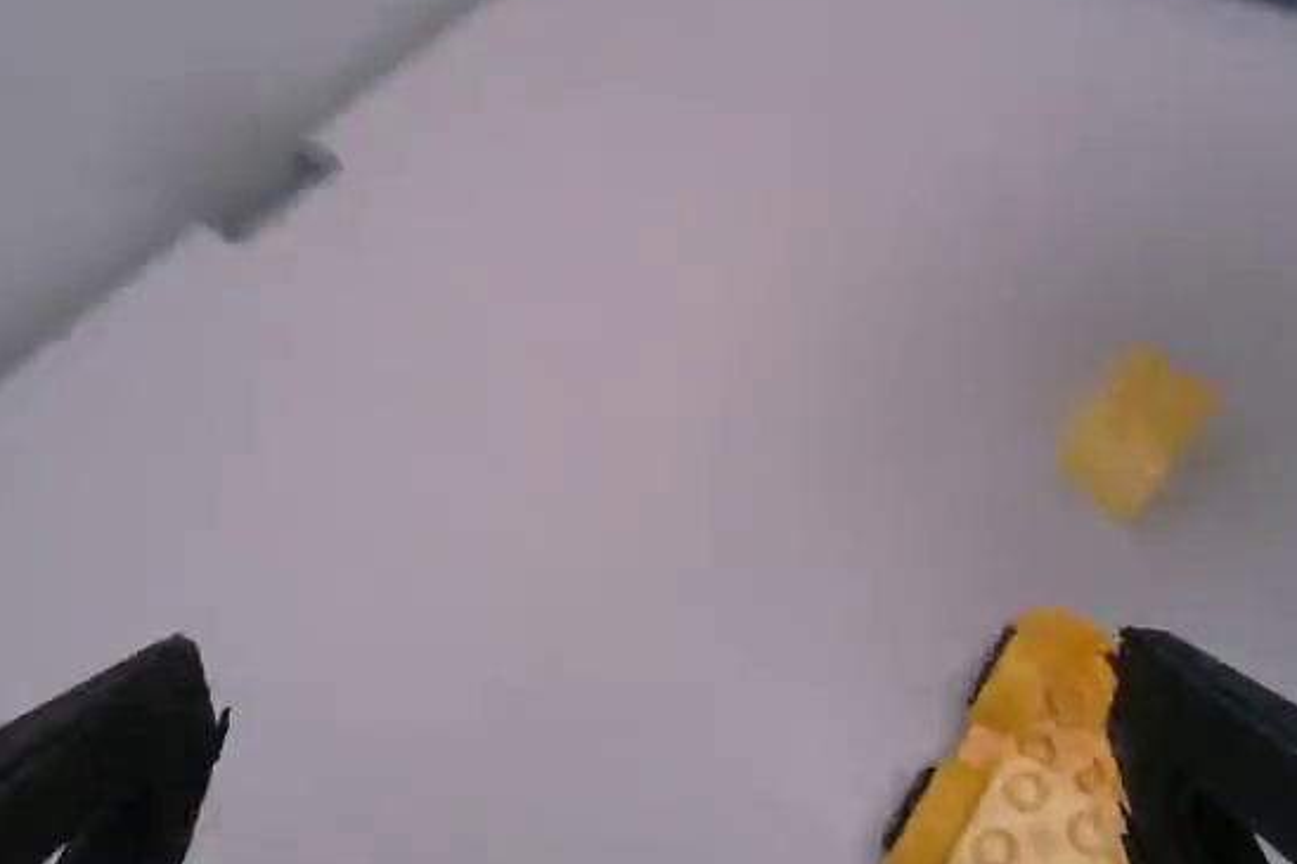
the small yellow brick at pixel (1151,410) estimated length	2.0 inches
